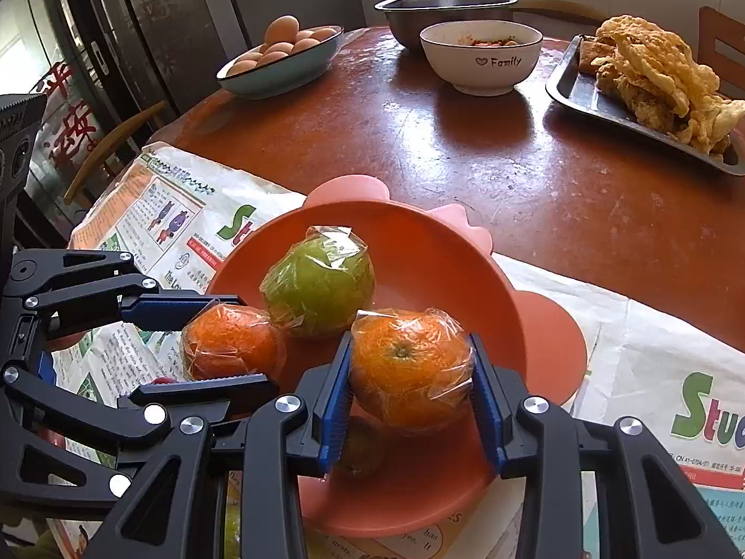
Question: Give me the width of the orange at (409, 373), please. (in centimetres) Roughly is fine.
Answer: 4 centimetres.

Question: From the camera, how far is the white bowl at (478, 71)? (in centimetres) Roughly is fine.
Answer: 23 centimetres.

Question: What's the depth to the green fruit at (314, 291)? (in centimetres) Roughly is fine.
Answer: 12 centimetres.

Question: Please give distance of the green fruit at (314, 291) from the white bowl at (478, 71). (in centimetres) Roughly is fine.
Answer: 22 centimetres.

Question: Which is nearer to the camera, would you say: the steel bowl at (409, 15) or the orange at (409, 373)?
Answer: The orange.

